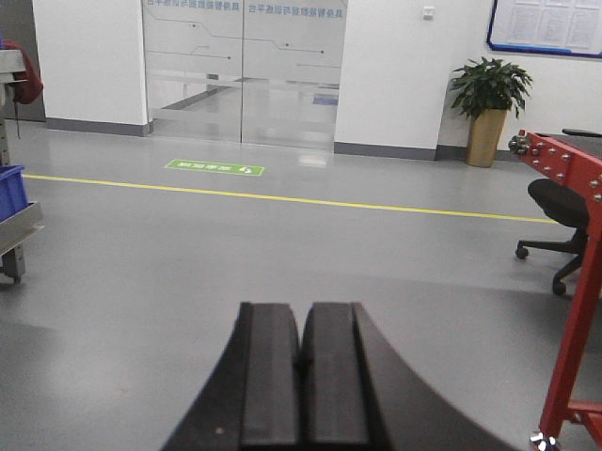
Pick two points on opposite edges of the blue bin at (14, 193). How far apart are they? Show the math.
Actual size ≈ 17.0 cm
Edge pixels: (14, 165), (14, 214)
Apparent size = 214 - 165 = 49 px
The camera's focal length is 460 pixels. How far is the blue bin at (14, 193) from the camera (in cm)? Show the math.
Distance = focal length * actual size / apparent size = 460 * 17.0 / 49 = 159.6 cm
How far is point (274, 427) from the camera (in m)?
0.08
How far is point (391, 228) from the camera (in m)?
2.70
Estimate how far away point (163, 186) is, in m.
3.13
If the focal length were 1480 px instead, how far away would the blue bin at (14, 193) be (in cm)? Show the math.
Distance = focal length * actual size / apparent size = 1480 * 17.0 / 49 = 513.5 cm
